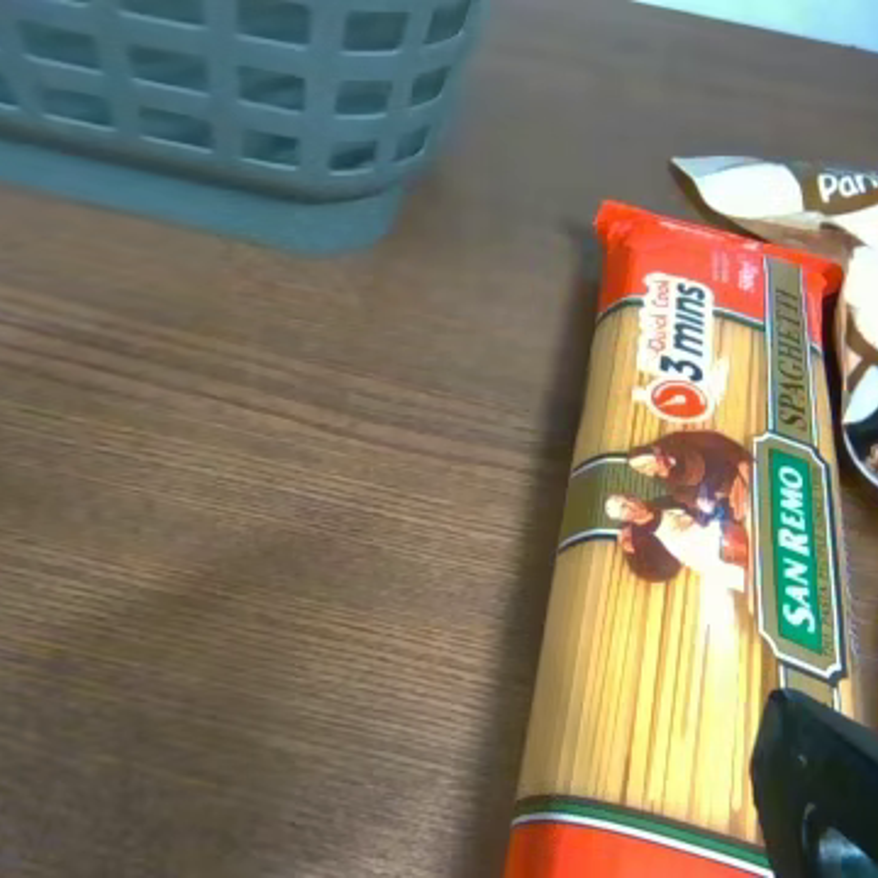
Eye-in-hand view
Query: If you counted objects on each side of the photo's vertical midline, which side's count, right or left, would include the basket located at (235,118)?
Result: Left
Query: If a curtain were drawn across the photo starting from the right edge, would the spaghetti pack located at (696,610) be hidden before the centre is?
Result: Yes
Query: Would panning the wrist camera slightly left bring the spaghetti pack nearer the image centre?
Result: No
